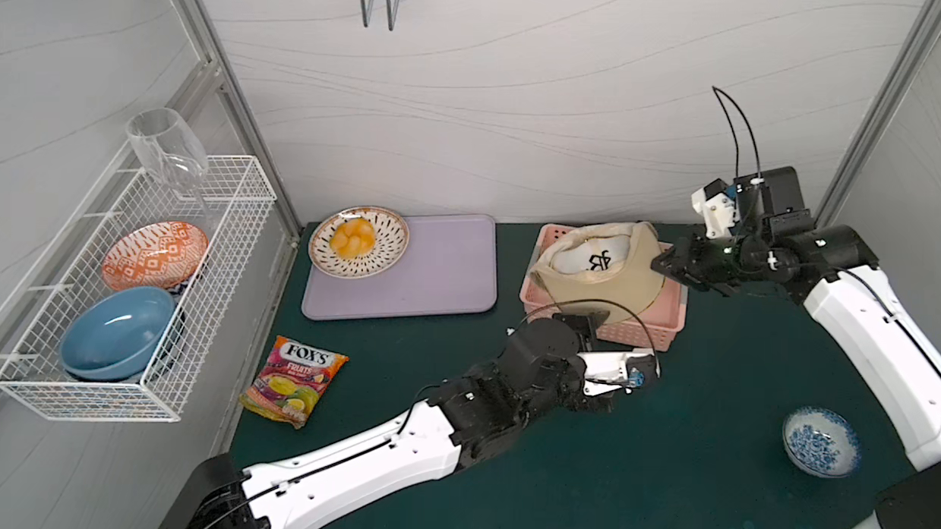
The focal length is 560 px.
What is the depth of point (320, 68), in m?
0.986
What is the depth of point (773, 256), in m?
0.566
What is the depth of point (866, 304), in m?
0.510
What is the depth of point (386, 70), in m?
0.998
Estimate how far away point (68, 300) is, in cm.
62.9
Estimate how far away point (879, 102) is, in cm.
102.7
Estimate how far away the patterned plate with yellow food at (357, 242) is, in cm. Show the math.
Opposite edges: (307, 242), (407, 242)
Actual span ≈ 20.4 cm
Span in the image = 407 − 307 = 100 px
Depth = focal length × actual span ÷ span in the image = 560 × 20.4 ÷ 100 = 114.2 cm
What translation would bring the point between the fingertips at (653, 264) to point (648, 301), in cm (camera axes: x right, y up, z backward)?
-1.2, -5.2, 2.7
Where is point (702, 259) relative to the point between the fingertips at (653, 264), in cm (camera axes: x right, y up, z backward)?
4.0, 0.4, 10.1
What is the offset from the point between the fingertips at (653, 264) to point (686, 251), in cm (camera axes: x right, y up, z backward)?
1.7, 1.4, 10.8
